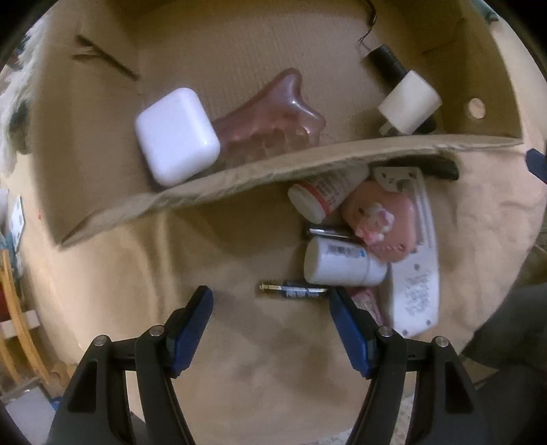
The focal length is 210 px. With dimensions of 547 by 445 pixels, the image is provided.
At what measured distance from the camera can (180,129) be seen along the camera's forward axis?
95 millimetres

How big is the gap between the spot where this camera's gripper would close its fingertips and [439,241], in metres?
0.143

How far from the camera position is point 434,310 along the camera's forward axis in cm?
11.2

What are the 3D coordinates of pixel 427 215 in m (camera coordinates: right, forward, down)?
(0.111, 0.120, -0.012)

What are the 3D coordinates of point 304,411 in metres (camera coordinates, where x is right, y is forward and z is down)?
(0.027, 0.122, 0.144)

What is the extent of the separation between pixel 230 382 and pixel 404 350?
0.120 metres

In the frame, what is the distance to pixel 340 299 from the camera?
98 millimetres

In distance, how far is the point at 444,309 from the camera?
132 millimetres

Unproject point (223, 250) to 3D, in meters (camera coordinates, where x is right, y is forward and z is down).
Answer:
(-0.029, 0.125, 0.011)

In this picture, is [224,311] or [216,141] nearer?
[216,141]

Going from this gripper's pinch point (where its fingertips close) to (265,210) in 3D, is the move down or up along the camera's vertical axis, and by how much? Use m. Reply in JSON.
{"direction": "up", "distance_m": 0.048}

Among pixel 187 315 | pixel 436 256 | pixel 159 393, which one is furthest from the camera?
pixel 436 256

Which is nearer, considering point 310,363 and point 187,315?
point 187,315

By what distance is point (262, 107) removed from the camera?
0.384 feet

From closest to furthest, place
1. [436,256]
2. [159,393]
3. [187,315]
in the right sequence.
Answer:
[159,393] < [187,315] < [436,256]

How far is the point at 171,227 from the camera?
123 millimetres

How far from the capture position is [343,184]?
0.365 ft

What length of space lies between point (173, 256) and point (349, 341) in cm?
11.0

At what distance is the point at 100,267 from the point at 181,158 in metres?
0.107

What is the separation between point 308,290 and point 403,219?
2.75 inches

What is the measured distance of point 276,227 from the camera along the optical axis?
12.7 cm

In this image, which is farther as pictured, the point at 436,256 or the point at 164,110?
the point at 436,256

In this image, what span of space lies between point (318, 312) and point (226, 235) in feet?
0.249

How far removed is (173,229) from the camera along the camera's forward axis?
12.3 cm

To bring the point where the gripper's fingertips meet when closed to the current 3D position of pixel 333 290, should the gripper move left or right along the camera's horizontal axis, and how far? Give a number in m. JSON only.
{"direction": "right", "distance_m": 0.035}

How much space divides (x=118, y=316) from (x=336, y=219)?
0.172 m

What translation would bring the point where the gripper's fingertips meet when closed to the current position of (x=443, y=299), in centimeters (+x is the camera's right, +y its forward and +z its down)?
(15.2, 0.2, 2.4)
